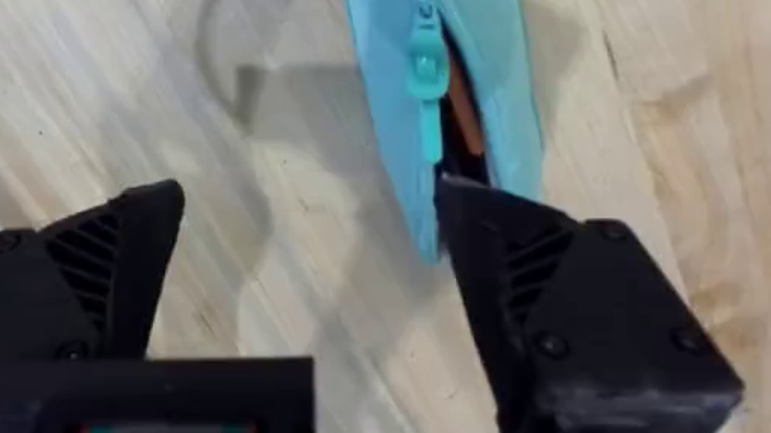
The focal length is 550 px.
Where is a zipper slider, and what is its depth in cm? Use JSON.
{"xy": [427, 82], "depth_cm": 23.1}
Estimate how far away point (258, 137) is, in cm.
37.1
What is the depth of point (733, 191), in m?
0.34
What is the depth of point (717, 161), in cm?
33.3
